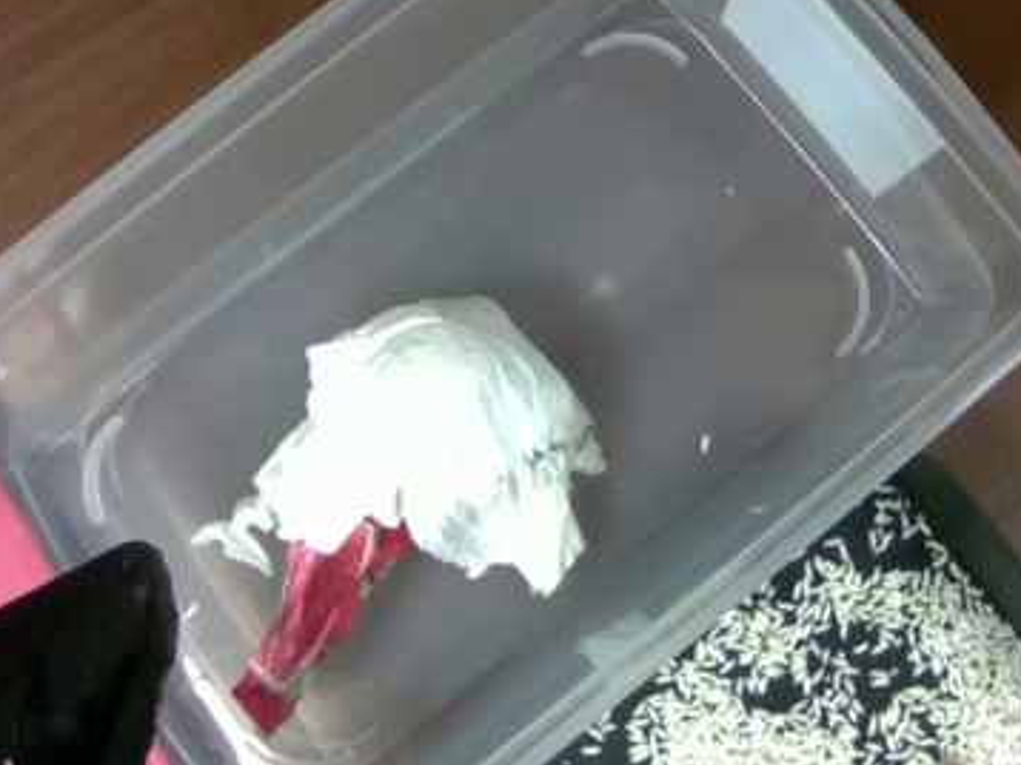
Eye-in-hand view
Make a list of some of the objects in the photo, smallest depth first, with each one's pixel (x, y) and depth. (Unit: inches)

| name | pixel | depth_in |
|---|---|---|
| crumpled white tissue | [437, 418] | 11.4 |
| red wrapper | [323, 595] | 11.8 |

